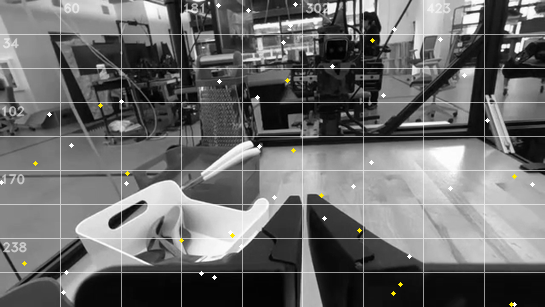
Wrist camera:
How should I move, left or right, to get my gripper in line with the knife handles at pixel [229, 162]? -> Left.
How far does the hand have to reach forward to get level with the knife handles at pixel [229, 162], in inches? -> Roughly 14.4 inches.
